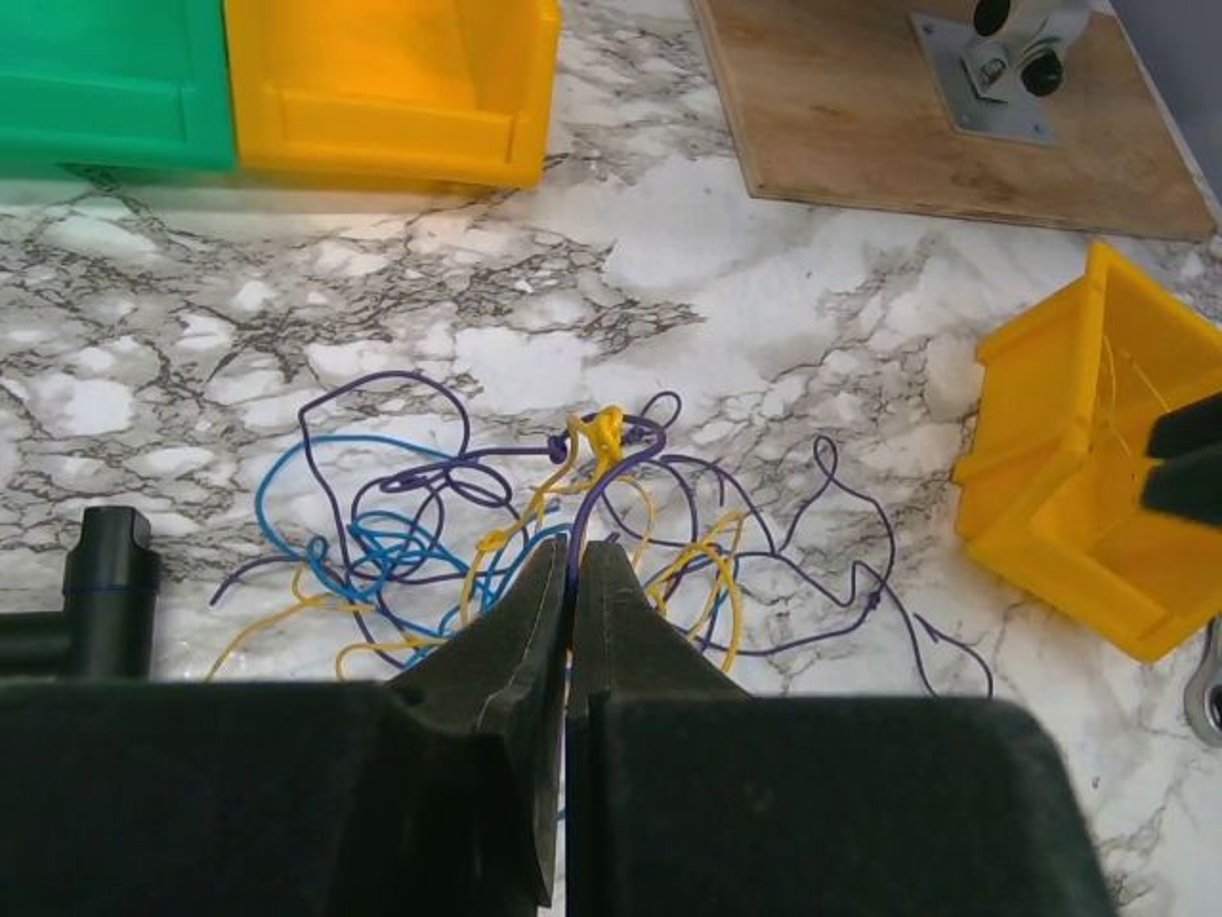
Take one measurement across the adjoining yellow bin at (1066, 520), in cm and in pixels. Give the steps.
Actual size: about 18.8 cm
Edge pixels: (1088, 256), (1088, 625)
Size in pixels = 625 - 256 = 369 px
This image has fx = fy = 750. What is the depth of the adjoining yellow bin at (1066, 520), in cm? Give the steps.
Distance = focal length * actual size / size in pixels = 750 * 18.8 / 369 = 38.2 cm
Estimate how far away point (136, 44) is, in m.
0.304
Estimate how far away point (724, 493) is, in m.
0.342
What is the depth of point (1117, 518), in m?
0.423
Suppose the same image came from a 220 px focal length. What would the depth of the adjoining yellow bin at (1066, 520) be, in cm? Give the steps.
Distance = focal length * actual size / size in pixels = 220 * 18.8 / 369 = 11.2 cm
